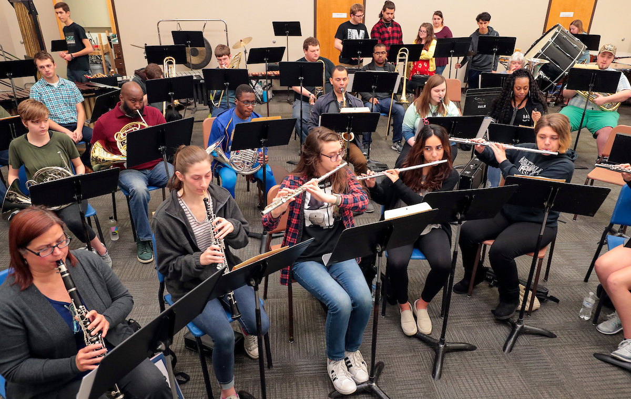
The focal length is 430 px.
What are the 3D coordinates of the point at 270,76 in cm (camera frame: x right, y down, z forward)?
(-80, -219, 757)

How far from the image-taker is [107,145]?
3.61 meters

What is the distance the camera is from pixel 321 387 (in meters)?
2.41

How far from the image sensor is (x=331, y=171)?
2516 mm

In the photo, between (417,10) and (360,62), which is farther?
(417,10)

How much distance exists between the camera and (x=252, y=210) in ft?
14.4

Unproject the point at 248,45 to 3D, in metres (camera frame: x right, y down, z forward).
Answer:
(-1.39, -3.18, 8.84)

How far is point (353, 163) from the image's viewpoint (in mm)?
4566

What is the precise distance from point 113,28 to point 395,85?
243 inches

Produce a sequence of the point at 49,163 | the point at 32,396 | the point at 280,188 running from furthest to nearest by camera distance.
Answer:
the point at 49,163
the point at 280,188
the point at 32,396

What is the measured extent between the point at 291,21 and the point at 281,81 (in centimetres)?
334

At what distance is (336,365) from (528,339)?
1.32 meters

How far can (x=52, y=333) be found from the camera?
168 centimetres

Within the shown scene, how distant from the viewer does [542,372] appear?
99.3 inches

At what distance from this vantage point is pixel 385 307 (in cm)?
297

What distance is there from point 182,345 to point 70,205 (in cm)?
145

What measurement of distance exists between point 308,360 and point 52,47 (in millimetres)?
6149

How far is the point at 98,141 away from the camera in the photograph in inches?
138

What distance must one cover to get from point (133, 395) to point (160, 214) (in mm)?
824

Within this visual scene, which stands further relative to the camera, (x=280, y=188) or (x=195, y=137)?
(x=195, y=137)

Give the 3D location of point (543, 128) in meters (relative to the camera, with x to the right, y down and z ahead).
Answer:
(1.56, -0.48, 2.91)

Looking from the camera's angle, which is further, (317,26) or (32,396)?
(317,26)

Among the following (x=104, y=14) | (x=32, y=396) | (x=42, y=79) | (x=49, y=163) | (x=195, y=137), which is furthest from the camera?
(x=104, y=14)
